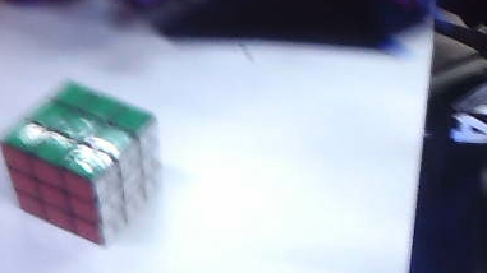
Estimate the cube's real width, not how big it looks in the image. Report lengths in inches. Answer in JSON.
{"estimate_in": 3.4}
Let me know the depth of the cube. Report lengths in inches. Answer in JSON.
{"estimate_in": 11.5}
